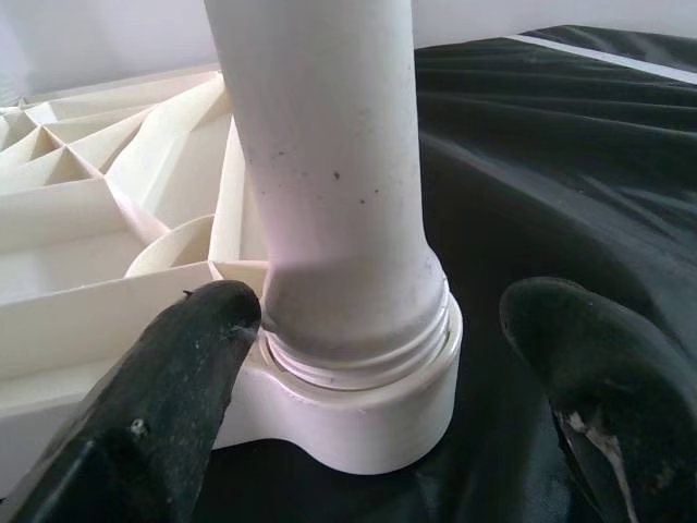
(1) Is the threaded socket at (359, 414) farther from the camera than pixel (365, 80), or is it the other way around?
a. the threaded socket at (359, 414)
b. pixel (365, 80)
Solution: a
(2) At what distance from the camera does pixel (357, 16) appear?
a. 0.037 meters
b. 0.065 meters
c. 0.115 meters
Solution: b
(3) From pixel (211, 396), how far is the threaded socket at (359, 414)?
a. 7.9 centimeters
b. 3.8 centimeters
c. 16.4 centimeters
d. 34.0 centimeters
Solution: b
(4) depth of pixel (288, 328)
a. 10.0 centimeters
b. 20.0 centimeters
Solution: a
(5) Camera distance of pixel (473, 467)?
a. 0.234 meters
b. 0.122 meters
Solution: b
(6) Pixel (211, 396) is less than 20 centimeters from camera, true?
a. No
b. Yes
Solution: b
